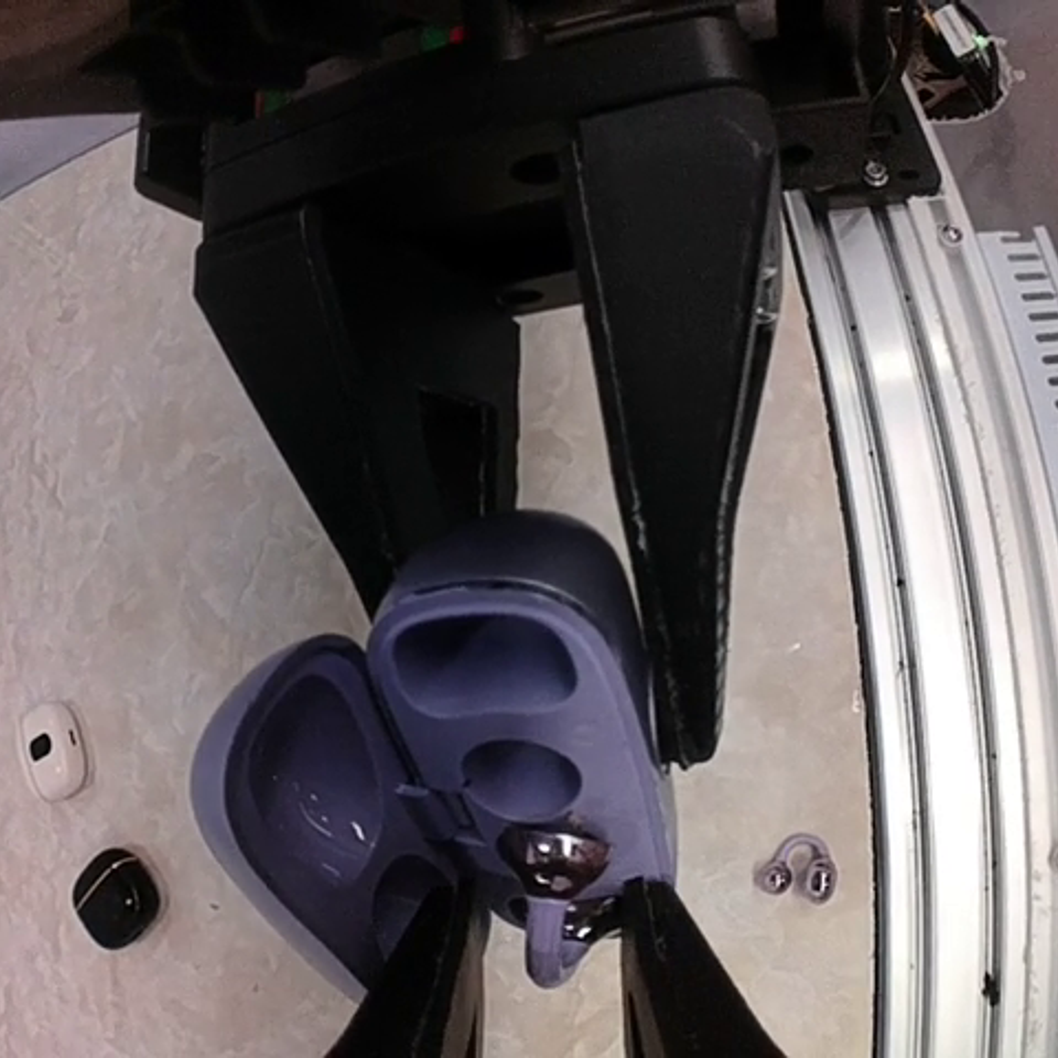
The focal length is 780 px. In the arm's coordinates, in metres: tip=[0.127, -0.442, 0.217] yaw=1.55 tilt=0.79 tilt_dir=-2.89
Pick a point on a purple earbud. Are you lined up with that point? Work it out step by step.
Purple earbud: pixel (558, 909)
Spot straight below the gripper: (549, 915)
Gap right in the picture ≈ 0.003 m
Gap up in the picture ≈ 0.003 m
Picture right, in the arm's axes = (cos(yaw), sin(yaw)) = (cos(1.55), sin(1.55)) = (0.021, 1.000)
Picture up, in the arm's axes = (-sin(yaw), cos(yaw)) = (-1.000, 0.021)
Move = gap right × picture right + gap up × picture up = 0.003 × (0.021, 1.000) + 0.003 × (-1.000, 0.021) = (-0.003, 0.003) m
New position = tip + move = (0.127, -0.442) + (-0.003, 0.003) = (0.124, -0.439) m
Distance to move = √((-0.003)² + 0.003²) = 0.004 m
Lined up (within 0.02 m)? 0.004 < 0.02, so yes
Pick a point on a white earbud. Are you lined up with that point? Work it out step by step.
White earbud: pixel (56, 752)
Spot straight below the gripper: (549, 915)
Gap right in the picture ≈ -0.323 m
Gap up in the picture ≈ 0.015 m
Picture right, in the arm's axes = (cos(yaw), sin(yaw)) = (cos(1.55), sin(1.55)) = (0.021, 1.000)
Picture up, in the arm's axes = (-sin(yaw), cos(yaw)) = (-1.000, 0.021)
Move = gap right × picture right + gap up × picture up = -0.323 × (0.021, 1.000) + 0.015 × (-1.000, 0.021) = (-0.022, -0.323) m
New position = tip + move = (0.127, -0.442) + (-0.022, -0.323) = (0.105, -0.765) m
Distance to move = √((-0.022)² + (-0.323)²) = 0.324 m
Lined up (within 0.02 m)? 0.324 ≥ 0.02, so no
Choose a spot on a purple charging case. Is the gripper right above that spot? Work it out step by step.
Purple charging case: pixel (497, 664)
Spot straight below the gripper: (549, 915)
Gap right in the picture ≈ 0.002 m
Gap up in the picture ≈ 0.031 m
Picture right, in the arm's axes = (cos(yaw), sin(yaw)) = (cos(1.55), sin(1.55)) = (0.021, 1.000)
Picture up, in the arm's axes = (-sin(yaw), cos(yaw)) = (-1.000, 0.021)
Move = gap right × picture right + gap up × picture up = 0.002 × (0.021, 1.000) + 0.031 × (-1.000, 0.021) = (-0.031, 0.003) m
New position = tip + move = (0.127, -0.442) + (-0.031, 0.003) = (0.096, -0.439) m
Distance to move = √((-0.031)² + 0.003²) = 0.031 m
Lined up (within 0.02 m)? 0.031 ≥ 0.02, so no
